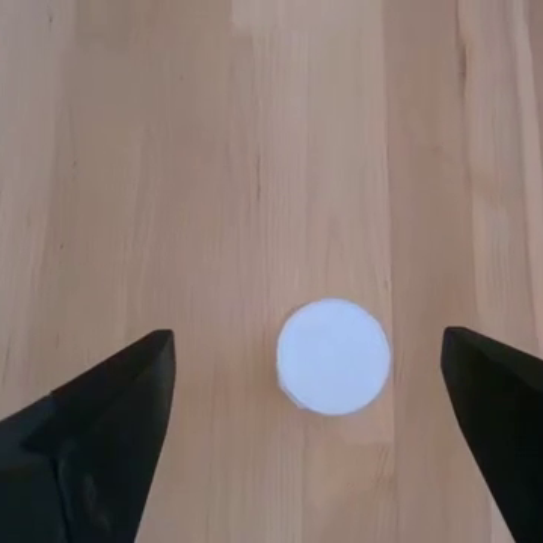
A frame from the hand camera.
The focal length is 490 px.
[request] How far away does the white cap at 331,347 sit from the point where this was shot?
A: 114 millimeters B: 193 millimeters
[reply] B: 193 millimeters
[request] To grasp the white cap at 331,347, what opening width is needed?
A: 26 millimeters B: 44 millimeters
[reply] B: 44 millimeters
